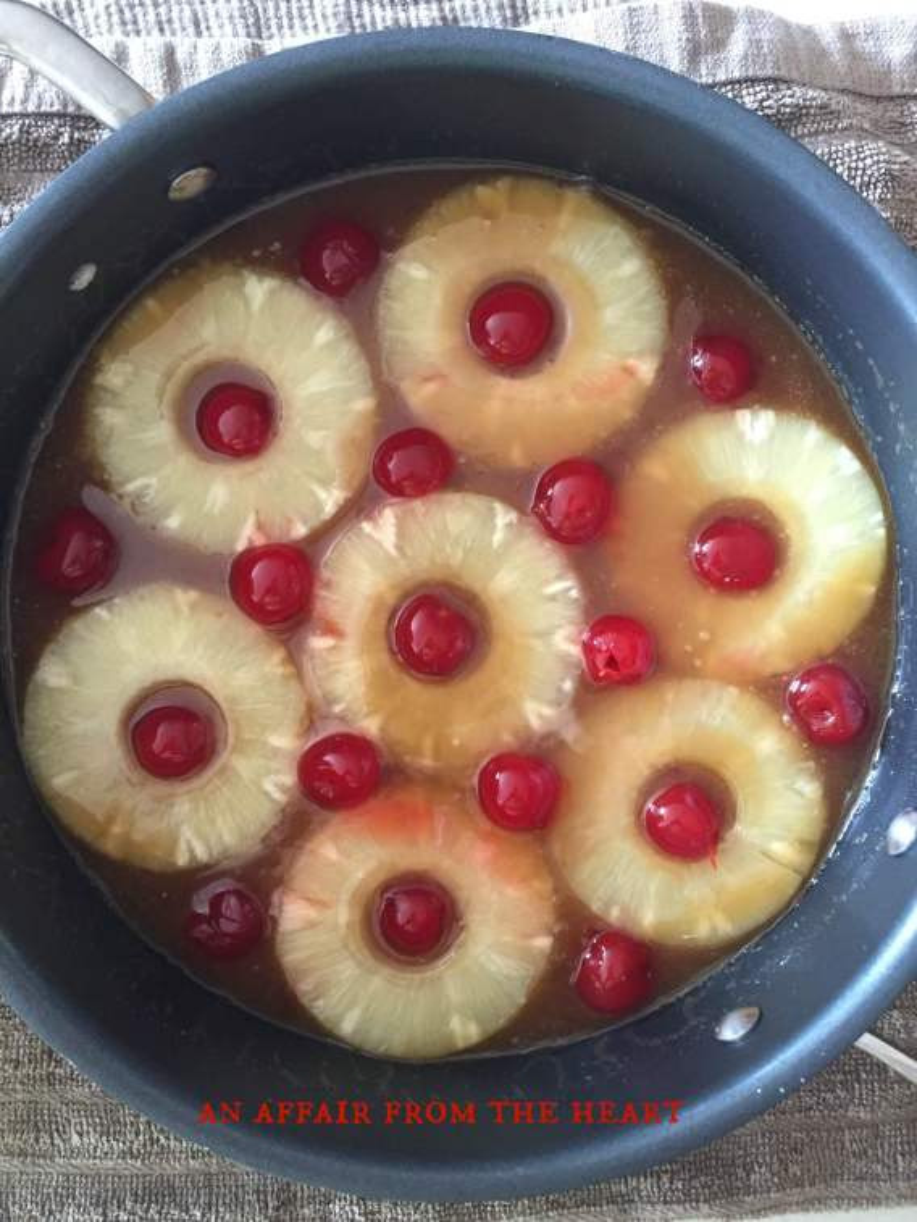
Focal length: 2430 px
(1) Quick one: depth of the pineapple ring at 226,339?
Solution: The distance between the lens and the pineapple ring at 226,339 is 676 millimetres.
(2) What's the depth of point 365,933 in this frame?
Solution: The depth of point 365,933 is 676 millimetres.
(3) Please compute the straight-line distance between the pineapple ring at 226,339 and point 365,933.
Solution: The distance separating the pineapple ring at 226,339 and point 365,933 is roughly 170 millimetres.
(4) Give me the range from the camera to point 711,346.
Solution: The camera sees point 711,346 at a depth of 682 millimetres.
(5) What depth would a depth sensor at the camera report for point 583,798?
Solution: As far as I can tell, point 583,798 is 678 millimetres from the camera.
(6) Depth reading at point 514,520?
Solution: Along the camera's viewing axis, point 514,520 is 678 millimetres out.
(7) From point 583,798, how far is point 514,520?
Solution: The direct distance between point 583,798 and point 514,520 works out to 80 millimetres.
